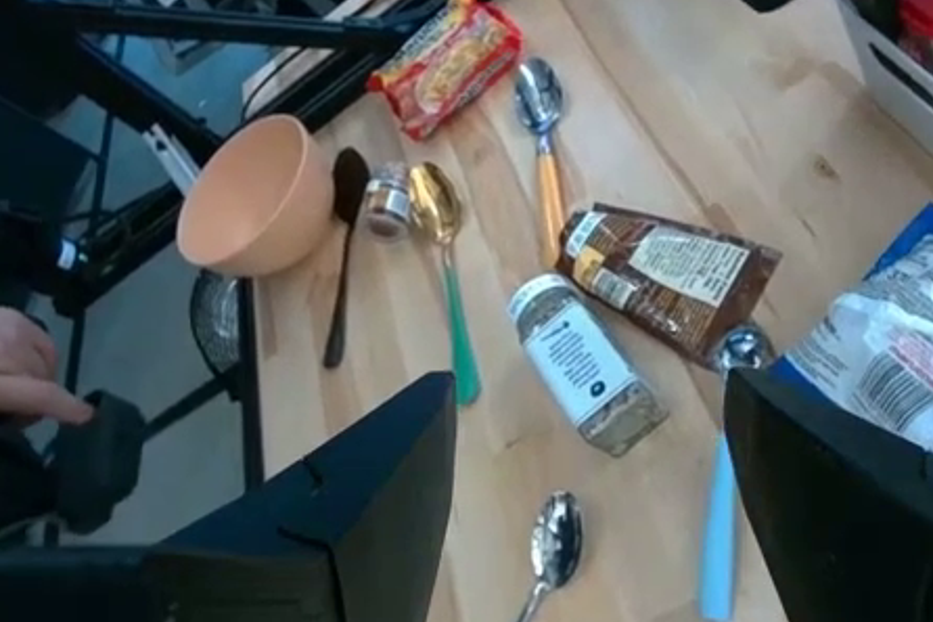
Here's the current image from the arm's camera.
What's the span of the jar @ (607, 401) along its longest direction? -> Approximately 4.4 inches
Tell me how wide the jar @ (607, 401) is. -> Approximately 1.7 inches
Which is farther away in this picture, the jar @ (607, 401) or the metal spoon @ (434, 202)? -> The metal spoon
